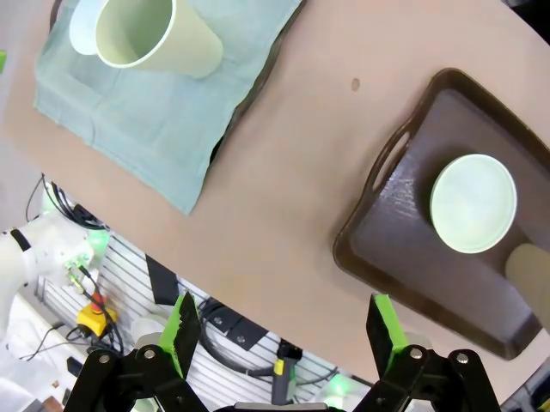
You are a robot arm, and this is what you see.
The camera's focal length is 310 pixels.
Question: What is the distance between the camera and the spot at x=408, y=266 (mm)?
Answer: 386

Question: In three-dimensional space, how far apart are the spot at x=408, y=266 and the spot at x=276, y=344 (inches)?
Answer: 14.1

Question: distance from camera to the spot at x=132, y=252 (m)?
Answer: 0.623

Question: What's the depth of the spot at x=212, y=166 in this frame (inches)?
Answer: 15.7

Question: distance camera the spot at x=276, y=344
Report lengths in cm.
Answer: 61.7

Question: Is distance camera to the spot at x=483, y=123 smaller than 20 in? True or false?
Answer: true

